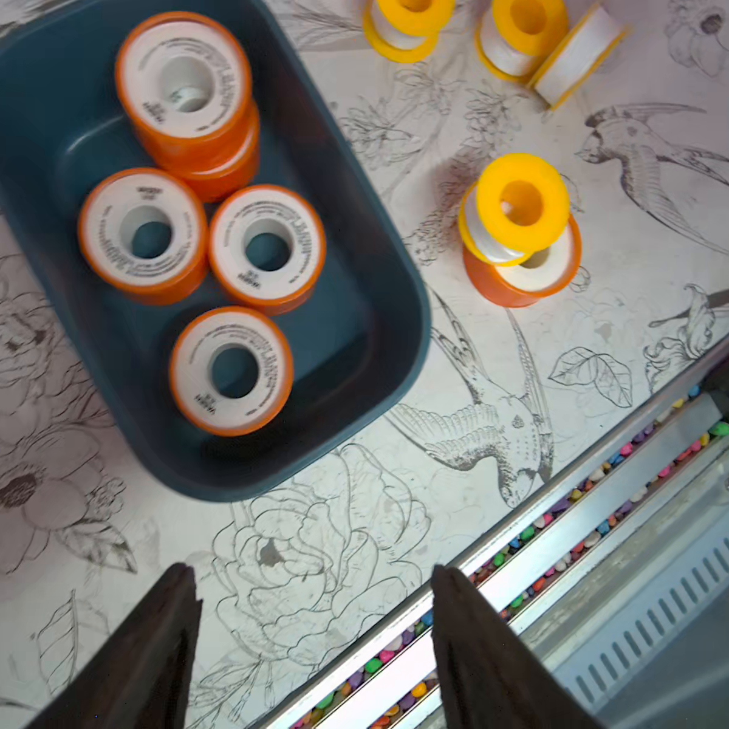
Operator: Interpolating halfway from the orange spool at 180,69 toward the yellow spool at 516,208, is the new point to the left or right of where you started?
Robot: right
Operator: Shifting the yellow spool at 516,208 which way, left or right in the camera view, would widen the horizontal gap between it and the orange spool at 180,69?
Robot: right
